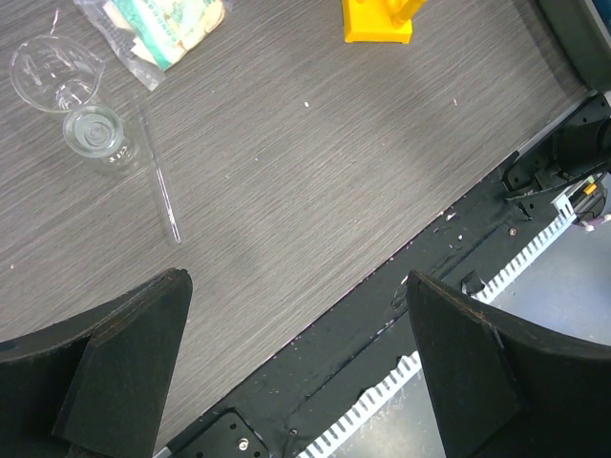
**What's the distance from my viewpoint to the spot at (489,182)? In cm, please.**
46.1

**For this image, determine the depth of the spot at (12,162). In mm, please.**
323

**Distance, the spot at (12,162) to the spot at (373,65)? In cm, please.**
36.7

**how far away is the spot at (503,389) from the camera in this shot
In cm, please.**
7.8

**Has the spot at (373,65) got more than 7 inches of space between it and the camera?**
yep

